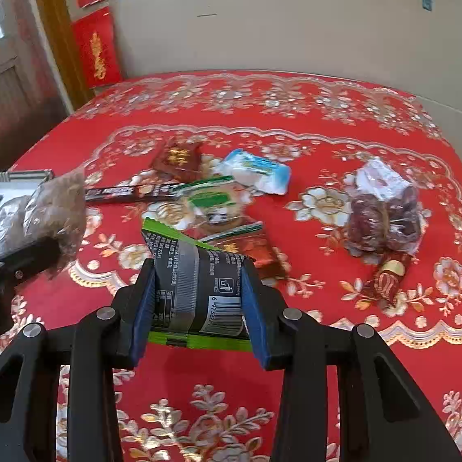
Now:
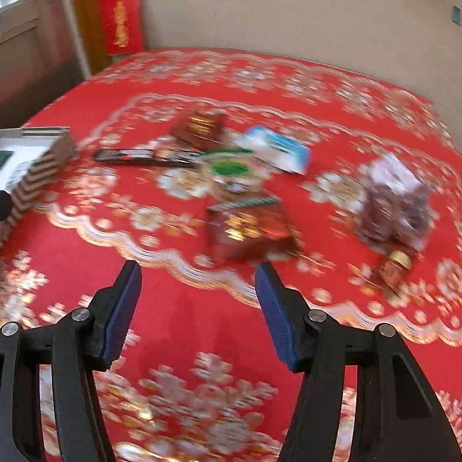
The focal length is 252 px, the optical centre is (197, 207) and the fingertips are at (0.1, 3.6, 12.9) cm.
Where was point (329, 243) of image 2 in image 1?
[318, 262]
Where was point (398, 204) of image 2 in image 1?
[384, 212]
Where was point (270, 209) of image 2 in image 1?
[254, 236]
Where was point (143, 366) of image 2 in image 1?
[143, 402]
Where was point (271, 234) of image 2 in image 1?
[256, 262]
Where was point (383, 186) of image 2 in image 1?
[367, 195]
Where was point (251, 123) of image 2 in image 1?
[230, 146]
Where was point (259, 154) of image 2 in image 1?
[239, 179]
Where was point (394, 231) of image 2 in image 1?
[384, 239]
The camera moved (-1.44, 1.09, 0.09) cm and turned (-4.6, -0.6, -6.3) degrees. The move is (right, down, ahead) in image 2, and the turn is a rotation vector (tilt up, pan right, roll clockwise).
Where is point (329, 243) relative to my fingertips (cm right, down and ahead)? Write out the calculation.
Match in image 1: (318, 262)
Lens distortion: too large to triangulate
Estimated depth ≈ 19.2 cm
Right of the camera ≈ 11.3 cm
Down from the camera ≈ 3.1 cm
From the fingertips = (right, down, depth) - fingertips = (11.3, 3.1, 19.2) - (0.1, 3.6, 12.9) = (11.2, -0.5, 6.3) cm
Between the fingers? no
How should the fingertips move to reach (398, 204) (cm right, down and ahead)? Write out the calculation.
Match in image 1: (384, 212)
Lens distortion: too large to triangulate
Estimated depth ≈ 16.8 cm
Right of the camera ≈ 17.5 cm
Down from the camera ≈ -0.3 cm
From the fingertips = (right, down, depth) - fingertips = (17.5, -0.3, 16.8) - (0.1, 3.6, 12.9) = (17.4, -3.9, 3.9) cm
Between the fingers? no
